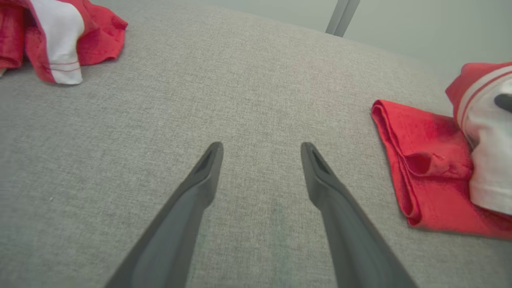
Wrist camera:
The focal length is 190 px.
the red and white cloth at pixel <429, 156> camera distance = 15.4cm
